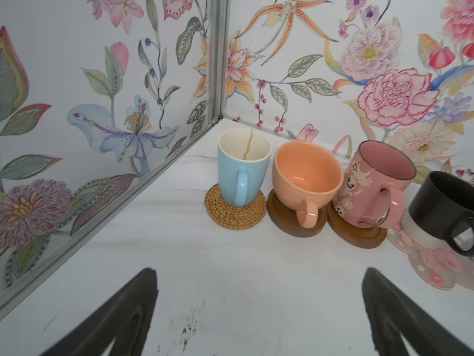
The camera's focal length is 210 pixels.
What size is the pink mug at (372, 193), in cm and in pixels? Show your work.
Physical size: about 13.6 cm
Edge pixels: (358, 226), (393, 148)
Apparent size = sqrt((393 - 358)^2 + (226 - 148)^2) = 85 px
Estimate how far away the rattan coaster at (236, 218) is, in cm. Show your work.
Physical size: about 10.4 cm
Edge pixels: (204, 202), (265, 213)
Apparent size = sqrt((265 - 204)^2 + (213 - 202)^2) = 62 px
Depth = focal length * physical size / apparent size = 210 * 10.4 / 62 = 35.2 cm
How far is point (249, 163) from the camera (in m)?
0.293
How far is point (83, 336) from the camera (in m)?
0.061
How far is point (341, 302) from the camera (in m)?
0.283
